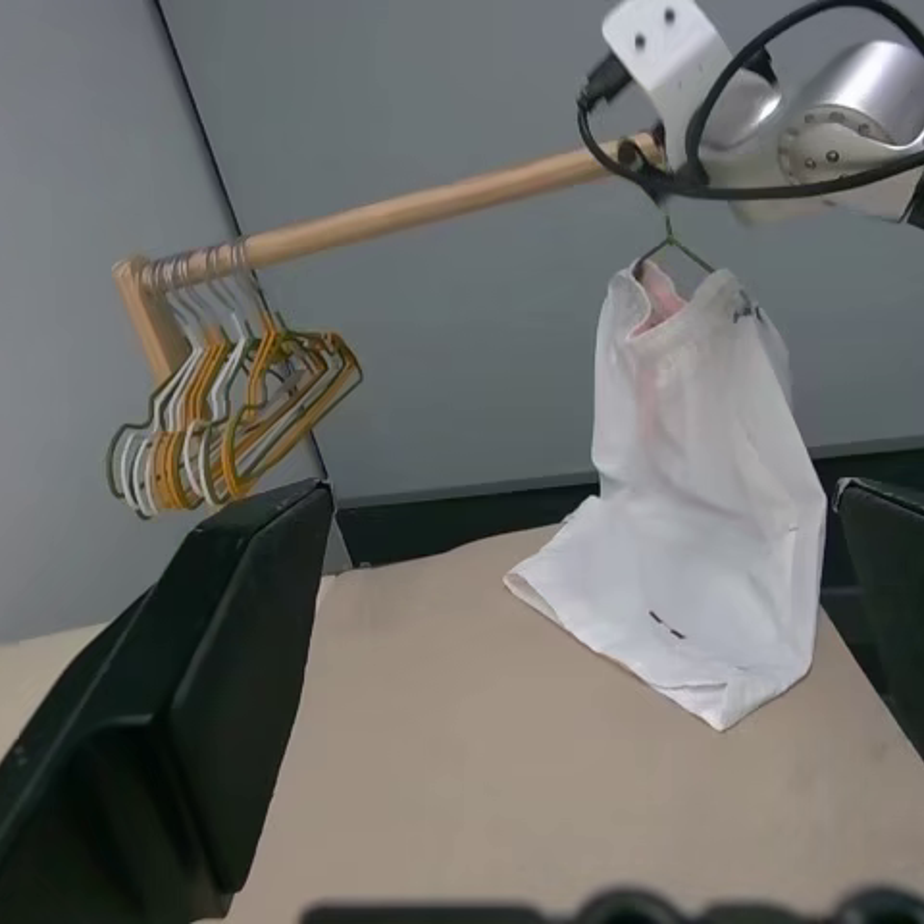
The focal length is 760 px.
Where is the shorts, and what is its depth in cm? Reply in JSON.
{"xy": [697, 501], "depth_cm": 61.1}
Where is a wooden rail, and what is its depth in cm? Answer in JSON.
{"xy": [457, 195], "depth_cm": 62.6}
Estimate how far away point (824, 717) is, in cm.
41.3
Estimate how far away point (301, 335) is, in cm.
76.3
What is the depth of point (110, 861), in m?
0.060
